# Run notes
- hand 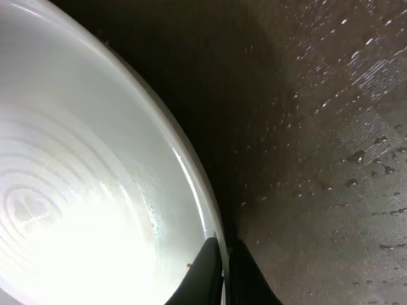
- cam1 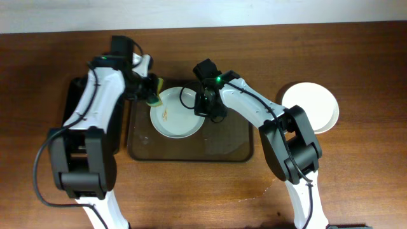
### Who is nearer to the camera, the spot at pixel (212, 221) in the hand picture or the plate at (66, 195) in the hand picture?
The spot at pixel (212, 221) in the hand picture

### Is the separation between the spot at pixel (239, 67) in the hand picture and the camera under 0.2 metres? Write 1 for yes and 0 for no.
1

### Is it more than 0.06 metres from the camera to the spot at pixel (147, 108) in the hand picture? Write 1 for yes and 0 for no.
1

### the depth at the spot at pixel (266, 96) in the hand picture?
0.078 metres

